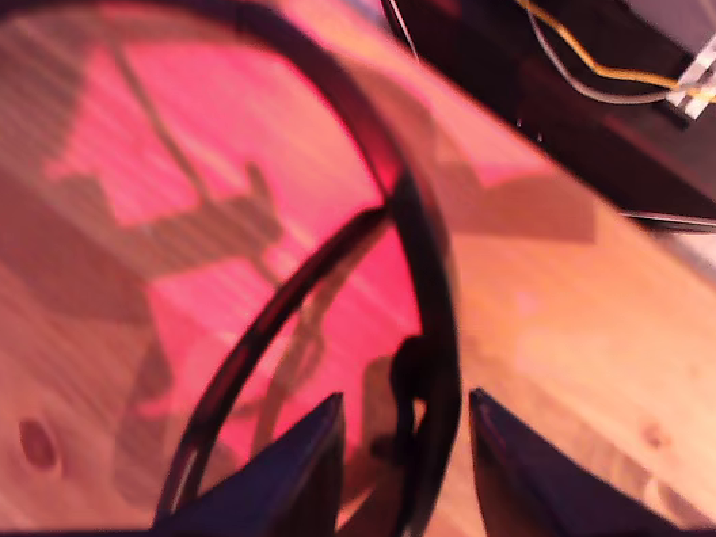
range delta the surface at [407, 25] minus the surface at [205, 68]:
619 mm
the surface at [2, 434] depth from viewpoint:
188 mm
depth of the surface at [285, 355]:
161 mm
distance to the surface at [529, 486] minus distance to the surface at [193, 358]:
-79 mm
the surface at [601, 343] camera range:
141 mm
